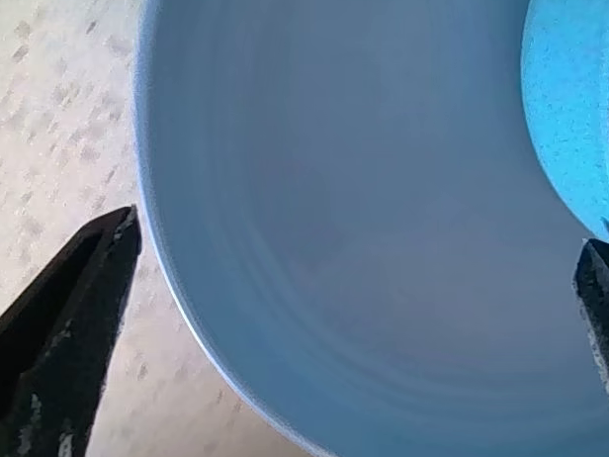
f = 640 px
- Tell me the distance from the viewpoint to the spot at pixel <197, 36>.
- ~13.6 cm
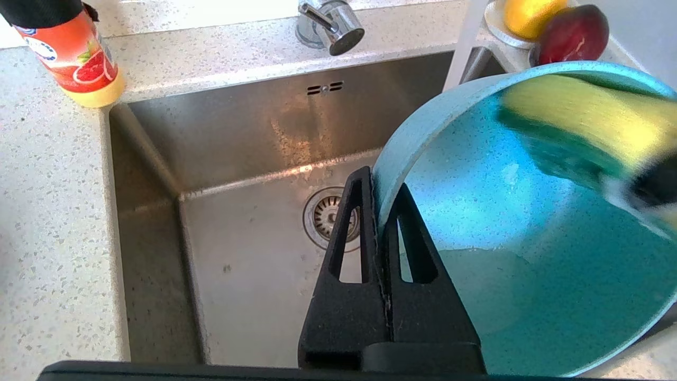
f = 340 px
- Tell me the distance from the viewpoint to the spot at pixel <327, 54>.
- ~40.9 cm
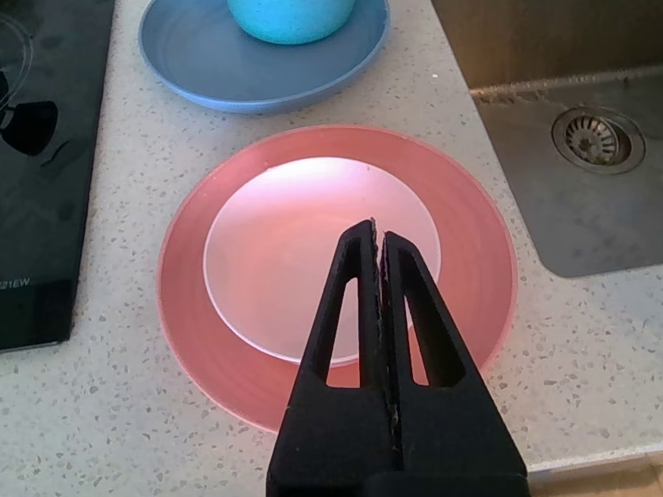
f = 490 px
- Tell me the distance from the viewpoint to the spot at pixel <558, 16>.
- ~53.4 cm
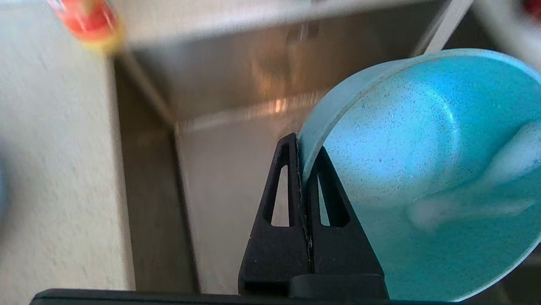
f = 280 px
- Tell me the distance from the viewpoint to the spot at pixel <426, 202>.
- ~16.6 cm
